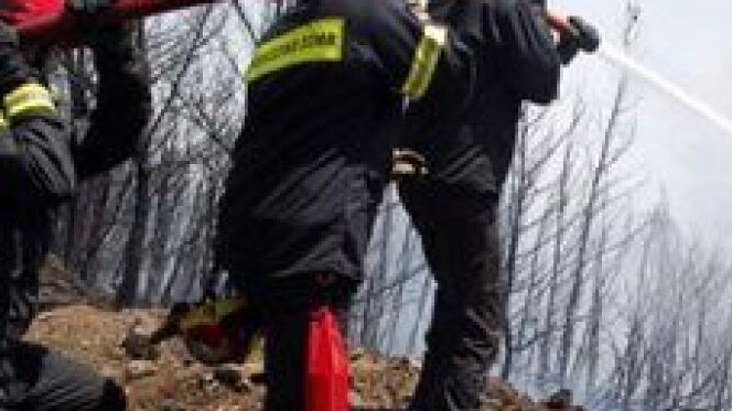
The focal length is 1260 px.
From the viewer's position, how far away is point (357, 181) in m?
4.29

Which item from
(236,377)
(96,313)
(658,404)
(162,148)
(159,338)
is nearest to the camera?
(159,338)

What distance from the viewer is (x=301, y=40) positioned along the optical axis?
4326mm

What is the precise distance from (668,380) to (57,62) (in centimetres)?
3329

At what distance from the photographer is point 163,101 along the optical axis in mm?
16377

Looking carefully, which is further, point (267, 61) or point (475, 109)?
point (475, 109)

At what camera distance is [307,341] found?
415 centimetres

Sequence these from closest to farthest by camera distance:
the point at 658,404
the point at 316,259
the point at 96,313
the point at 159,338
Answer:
the point at 316,259 → the point at 159,338 → the point at 96,313 → the point at 658,404

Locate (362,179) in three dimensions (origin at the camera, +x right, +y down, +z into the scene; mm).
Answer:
(-13, -90, 4313)

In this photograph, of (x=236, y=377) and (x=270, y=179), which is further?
(x=236, y=377)

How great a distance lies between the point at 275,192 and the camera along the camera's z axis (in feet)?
13.9

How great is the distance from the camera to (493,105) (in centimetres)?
527

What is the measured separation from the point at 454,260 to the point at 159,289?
29.3m

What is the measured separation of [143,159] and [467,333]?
1020cm

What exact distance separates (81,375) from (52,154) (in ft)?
3.24

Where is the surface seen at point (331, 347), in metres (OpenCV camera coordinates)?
(-0.11, 0.47, 4.14)

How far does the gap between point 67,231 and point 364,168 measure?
41.0 ft

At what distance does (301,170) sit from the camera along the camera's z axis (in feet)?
13.8

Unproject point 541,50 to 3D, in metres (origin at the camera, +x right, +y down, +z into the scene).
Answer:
(0.72, -0.63, 5.15)

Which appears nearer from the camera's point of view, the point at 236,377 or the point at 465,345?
the point at 465,345

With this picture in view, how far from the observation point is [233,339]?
14.8ft

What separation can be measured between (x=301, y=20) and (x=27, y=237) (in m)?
1.19

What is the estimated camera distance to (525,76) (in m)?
5.16
